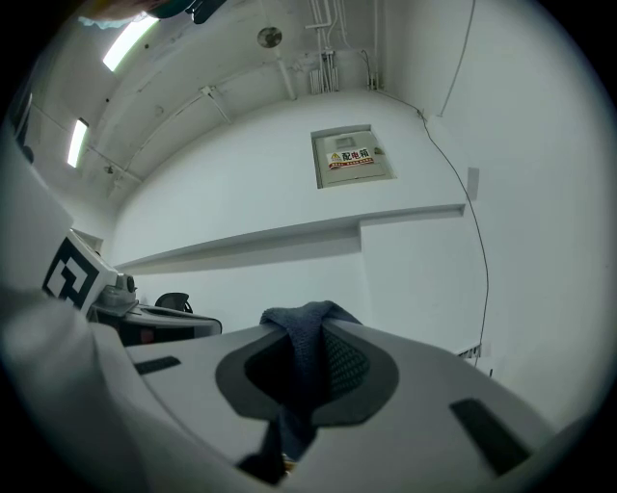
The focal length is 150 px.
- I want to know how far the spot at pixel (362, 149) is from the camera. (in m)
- roughly 0.852m
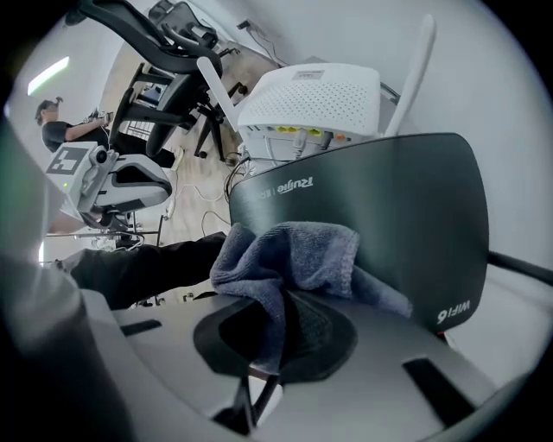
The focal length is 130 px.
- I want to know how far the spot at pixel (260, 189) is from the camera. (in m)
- roughly 0.122m
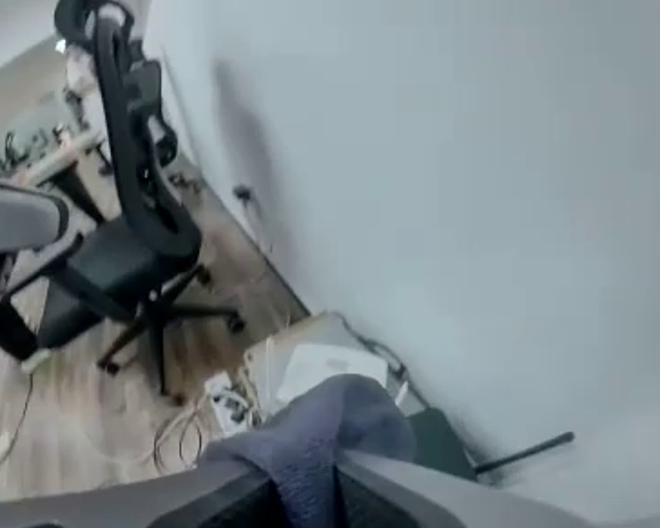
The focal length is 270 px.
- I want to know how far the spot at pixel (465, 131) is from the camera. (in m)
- roughly 0.244m
